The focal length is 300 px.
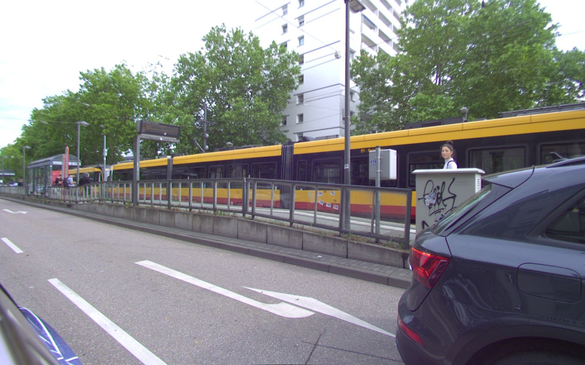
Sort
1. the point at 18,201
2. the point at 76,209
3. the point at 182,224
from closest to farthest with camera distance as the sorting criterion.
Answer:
the point at 182,224, the point at 76,209, the point at 18,201

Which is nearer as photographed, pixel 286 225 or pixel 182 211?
pixel 286 225

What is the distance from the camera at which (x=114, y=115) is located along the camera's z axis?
39.7m

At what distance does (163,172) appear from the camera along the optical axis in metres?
22.3

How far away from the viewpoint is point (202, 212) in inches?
338

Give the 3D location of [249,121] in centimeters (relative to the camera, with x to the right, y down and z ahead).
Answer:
(-511, -776, 4033)

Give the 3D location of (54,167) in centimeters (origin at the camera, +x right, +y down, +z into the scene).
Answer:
(-1703, -102, 2214)

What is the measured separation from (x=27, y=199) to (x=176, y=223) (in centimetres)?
2363

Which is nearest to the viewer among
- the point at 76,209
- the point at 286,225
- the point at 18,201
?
the point at 286,225

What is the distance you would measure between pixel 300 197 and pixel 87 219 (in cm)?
923

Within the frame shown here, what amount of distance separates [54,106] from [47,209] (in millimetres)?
44302

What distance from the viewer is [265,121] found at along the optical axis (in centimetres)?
3376

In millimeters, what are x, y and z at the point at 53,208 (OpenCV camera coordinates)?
(-14179, 1577, 18350)

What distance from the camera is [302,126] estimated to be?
43448 millimetres

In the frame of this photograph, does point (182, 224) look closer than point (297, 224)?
No

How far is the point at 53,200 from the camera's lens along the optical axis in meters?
19.6

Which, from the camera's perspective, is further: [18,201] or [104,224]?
[18,201]

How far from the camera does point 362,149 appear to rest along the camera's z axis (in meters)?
11.8

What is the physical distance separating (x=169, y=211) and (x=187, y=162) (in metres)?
11.1

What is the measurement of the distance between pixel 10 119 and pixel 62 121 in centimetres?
1349

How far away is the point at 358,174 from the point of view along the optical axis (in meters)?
14.5

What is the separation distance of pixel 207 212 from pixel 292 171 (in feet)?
19.6

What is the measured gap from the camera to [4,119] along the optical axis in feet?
117
